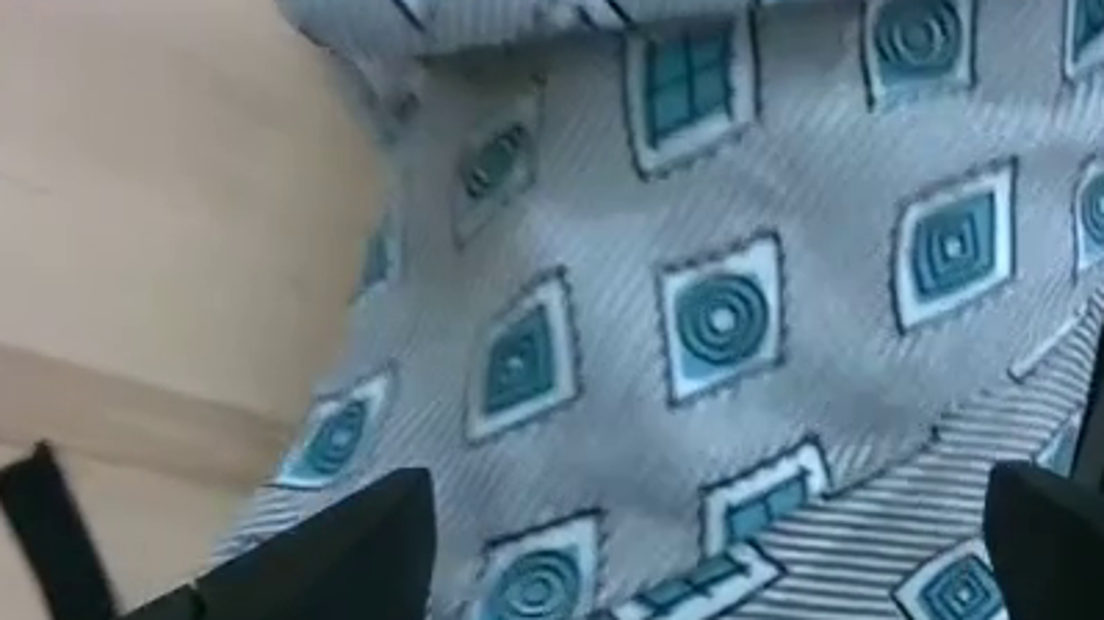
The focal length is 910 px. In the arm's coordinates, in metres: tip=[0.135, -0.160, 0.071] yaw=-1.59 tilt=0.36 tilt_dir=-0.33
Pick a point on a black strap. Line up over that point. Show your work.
Black strap: at (29, 482)
Spot straight below the gripper: (715, 504)
Offset right in the image ~ -0.126 m
Offset up in the image ~ -0.007 m, ignoring height (the point only appears above the landing spot because of the viewpoint)
Image right, in the arm's axes = (cos(yaw), sin(yaw)) = (cos(-1.59), sin(-1.59)) = (-0.019, -1.000)
Image up, in the arm's axes = (-sin(yaw), cos(yaw)) = (1.000, -0.019)
Move = offset right * image right + offset up * image up = -0.126 * (-0.019, -1.000) + (-0.007) * (1.000, -0.019) = (-0.005, 0.126) m
Target = tip + move = (0.135, -0.160) + (-0.005, 0.126) = (0.130, -0.034) m
Length of the move = sqrt((-0.005)**2 + 0.126**2) = 0.126 m
Already lined up (within 0.02 m)? 0.126 >= 0.02, so no
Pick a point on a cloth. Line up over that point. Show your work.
Cloth: at (773, 103)
Spot straight below the gripper: (715, 504)
Offset right in the image ~ 0.007 m
Offset up in the image ~ 0.052 m
Image right, in the arm's axes = (cos(yaw), sin(yaw)) = (cos(-1.59), sin(-1.59)) = (-0.019, -1.000)
Image up, in the arm's axes = (-sin(yaw), cos(yaw)) = (1.000, -0.019)
Move = offset right * image right + offset up * image up = 0.007 * (-0.019, -1.000) + 0.052 * (1.000, -0.019) = (0.052, -0.008) m
Target = tip + move = (0.135, -0.160) + (0.052, -0.008) = (0.187, -0.168) m
Length of the move = sqrt(0.052**2 + (-0.008)**2) = 0.053 m
Already lined up (within 0.02 m)? 0.053 >= 0.02, so no
